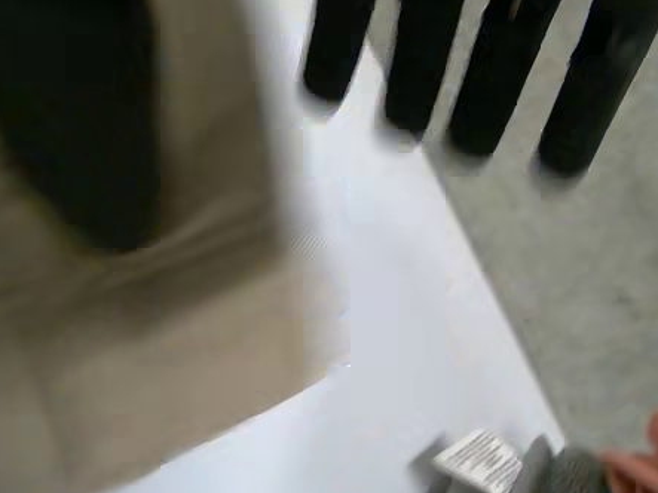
Operator: Tell me how far it is between point (523, 201) and point (590, 230). [centimeters]
Robot: Around 6.6 cm, point to point.
Operator: What's the z-distance of point (361, 119) from the camera? [centimeters]
Robot: It's roughly 46.0 cm from the lens.
Operator: Tell me the distance between the camera and point (652, 273). [centimeters]
Robot: Looks like 51.3 cm.
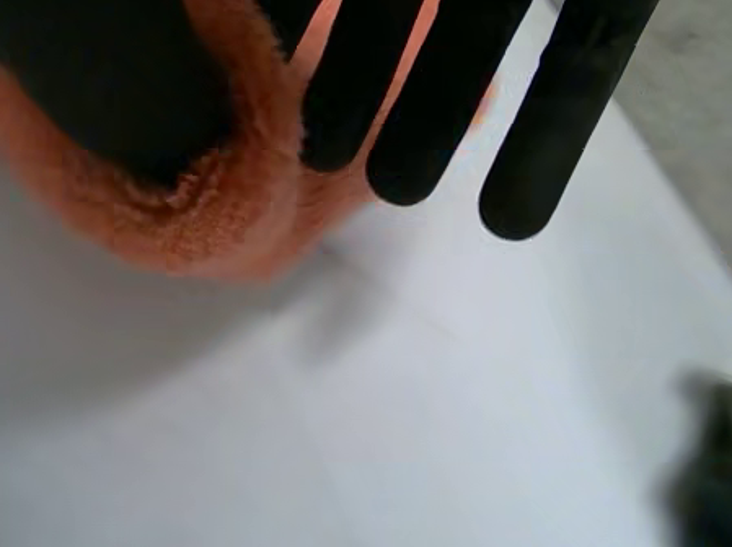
Operator: Tell me how far it is between point (522, 191) and point (595, 484). [centimeters]
Robot: Around 16.0 cm, point to point.
Operator: What's the z-distance of point (343, 370) from the camera? [centimeters]
Robot: It's roughly 17.4 cm from the lens.
Operator: Tell me the distance between the camera and point (522, 191). [centimeters]
Robot: Looks like 12.3 cm.
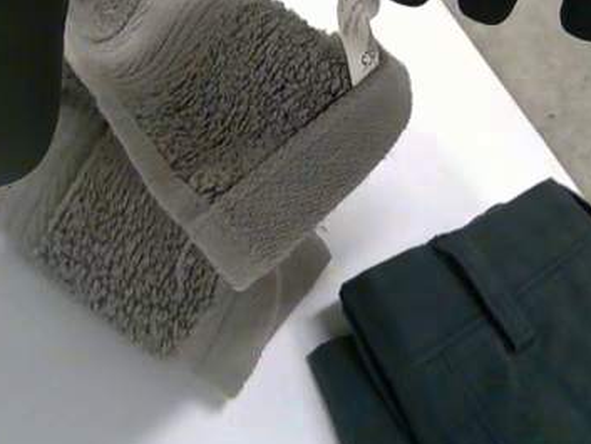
Operator: Tell me how far it is between point (186, 361) and point (417, 419). [centimeters]
Robot: Around 8.1 cm, point to point.
Operator: What's the z-distance of point (15, 235) from the camera? [centimeters]
Robot: It's roughly 20.3 cm from the lens.
Operator: Tell me the distance between the camera and point (277, 397). [centimeters]
Robot: Looks like 24.4 cm.
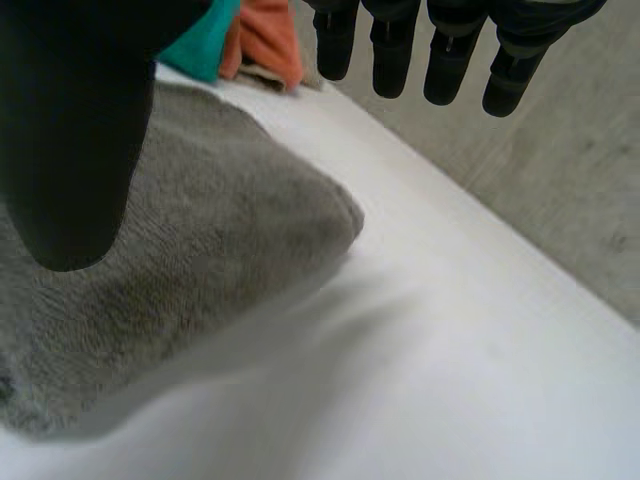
Operator: Tell me how far it is between point (245, 305) and point (627, 94). [centimeters]
Robot: Around 56.5 cm, point to point.
Operator: What's the z-distance of point (529, 442) from the camera? [centimeters]
Robot: It's roughly 23.7 cm from the lens.
Operator: Tell me the distance between the camera and point (419, 435). [centimeters]
Robot: Looks like 20.3 cm.
